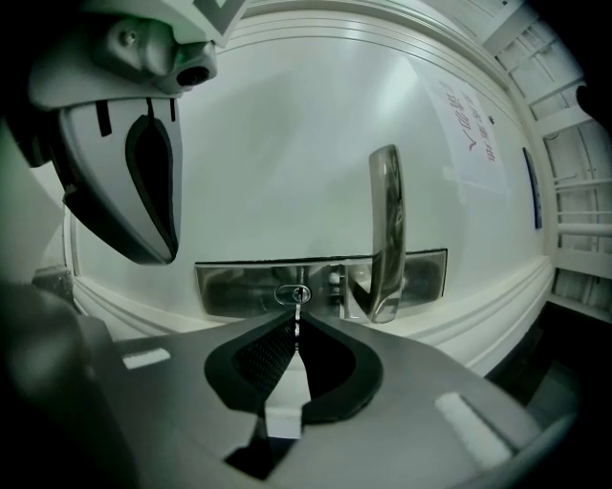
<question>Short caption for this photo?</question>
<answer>Robot gripper at a door lock</answer>
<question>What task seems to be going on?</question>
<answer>Using a key in a lock</answer>
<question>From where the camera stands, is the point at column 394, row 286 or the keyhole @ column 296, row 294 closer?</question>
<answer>the point at column 394, row 286</answer>
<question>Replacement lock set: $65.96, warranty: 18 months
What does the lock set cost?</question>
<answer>$65.96</answer>
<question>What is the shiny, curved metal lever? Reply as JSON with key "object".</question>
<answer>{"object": "door handle"}</answer>
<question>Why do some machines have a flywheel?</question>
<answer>A flywheel stores rotational energy and helps keep the machine's speed steady.</answer>
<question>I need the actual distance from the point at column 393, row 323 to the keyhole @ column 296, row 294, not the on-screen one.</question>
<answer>13 cm</answer>
